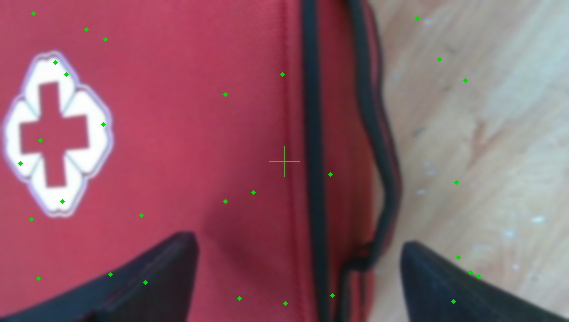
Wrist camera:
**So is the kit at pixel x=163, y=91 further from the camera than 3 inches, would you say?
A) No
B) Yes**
B

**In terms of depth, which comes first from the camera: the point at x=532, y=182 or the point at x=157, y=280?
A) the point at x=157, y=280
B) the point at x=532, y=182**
A

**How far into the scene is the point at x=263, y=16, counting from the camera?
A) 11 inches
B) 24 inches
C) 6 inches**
C

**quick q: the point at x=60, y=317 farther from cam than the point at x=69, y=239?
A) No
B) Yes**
A

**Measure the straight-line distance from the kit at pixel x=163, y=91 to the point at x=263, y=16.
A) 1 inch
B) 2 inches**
B

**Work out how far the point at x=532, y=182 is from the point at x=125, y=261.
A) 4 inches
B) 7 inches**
B

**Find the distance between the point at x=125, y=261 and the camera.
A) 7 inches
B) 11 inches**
A

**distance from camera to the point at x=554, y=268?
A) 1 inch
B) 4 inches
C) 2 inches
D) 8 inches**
D

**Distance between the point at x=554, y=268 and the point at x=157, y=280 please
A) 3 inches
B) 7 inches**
B

